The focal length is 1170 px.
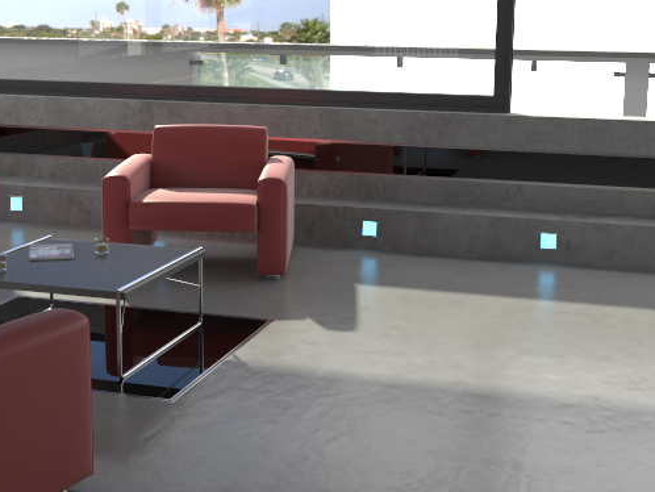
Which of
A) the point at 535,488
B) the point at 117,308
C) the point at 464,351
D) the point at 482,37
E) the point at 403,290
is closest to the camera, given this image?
the point at 535,488

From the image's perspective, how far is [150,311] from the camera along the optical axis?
22.0 ft

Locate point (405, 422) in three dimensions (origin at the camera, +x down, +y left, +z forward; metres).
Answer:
(0.75, -0.33, 5.01)

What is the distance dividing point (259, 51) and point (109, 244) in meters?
2.98

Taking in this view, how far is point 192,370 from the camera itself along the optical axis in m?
5.66

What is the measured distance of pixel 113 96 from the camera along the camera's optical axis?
9.28 metres

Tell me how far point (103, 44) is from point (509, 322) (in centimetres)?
444

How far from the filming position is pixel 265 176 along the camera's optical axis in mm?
7332

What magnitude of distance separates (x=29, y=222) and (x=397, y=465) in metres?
5.39

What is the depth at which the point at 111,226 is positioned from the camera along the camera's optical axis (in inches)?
290

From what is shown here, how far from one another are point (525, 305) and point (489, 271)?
2.85ft

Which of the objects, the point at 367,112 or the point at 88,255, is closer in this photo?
the point at 88,255

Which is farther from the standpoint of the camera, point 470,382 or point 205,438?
point 470,382

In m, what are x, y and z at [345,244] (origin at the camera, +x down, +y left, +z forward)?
(-0.02, -0.13, 8.45)

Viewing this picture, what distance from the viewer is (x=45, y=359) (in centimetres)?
397

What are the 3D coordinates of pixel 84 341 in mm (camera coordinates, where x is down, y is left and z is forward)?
(341, 869, 4167)

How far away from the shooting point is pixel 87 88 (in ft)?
30.7

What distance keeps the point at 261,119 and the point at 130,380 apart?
375 cm

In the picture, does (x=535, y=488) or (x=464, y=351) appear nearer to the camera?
(x=535, y=488)

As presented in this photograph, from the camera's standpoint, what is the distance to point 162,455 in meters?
4.61

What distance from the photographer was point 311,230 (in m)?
8.51

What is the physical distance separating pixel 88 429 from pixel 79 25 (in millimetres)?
5753

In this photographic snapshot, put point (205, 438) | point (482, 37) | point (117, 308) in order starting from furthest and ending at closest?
point (482, 37), point (117, 308), point (205, 438)
